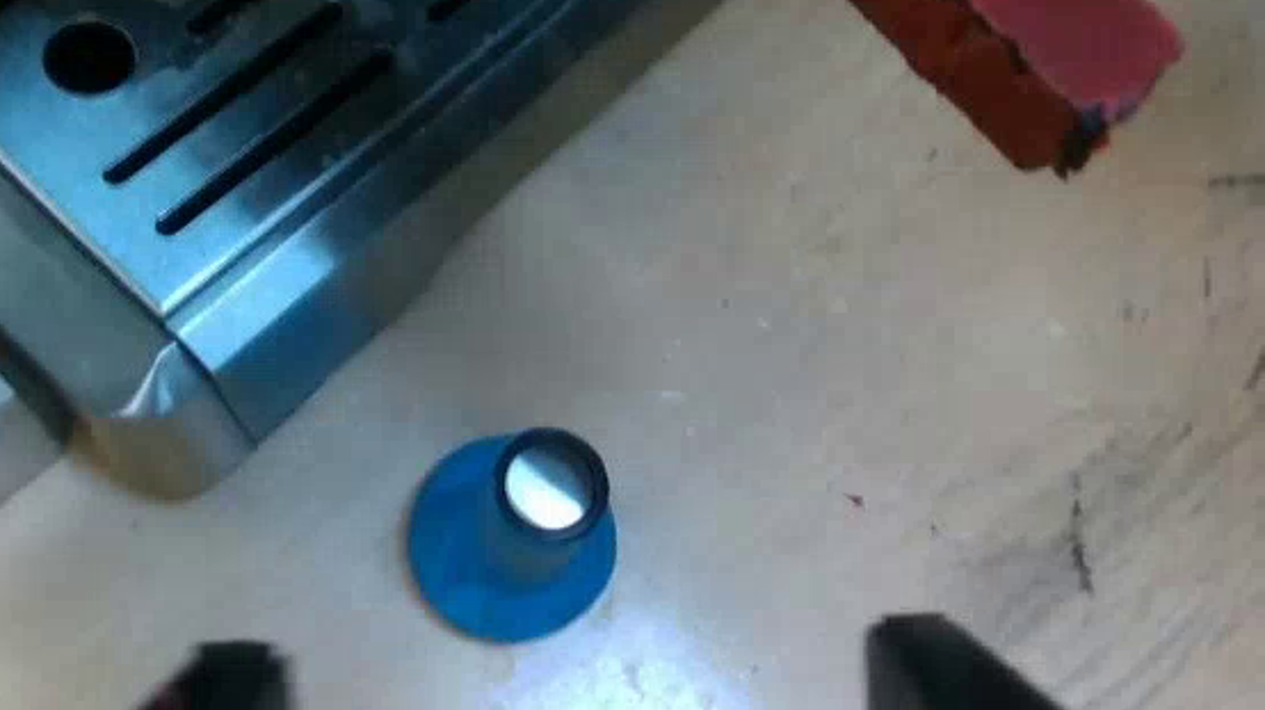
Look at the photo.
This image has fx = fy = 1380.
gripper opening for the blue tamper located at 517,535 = 5 cm
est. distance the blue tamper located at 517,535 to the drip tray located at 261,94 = 11 cm
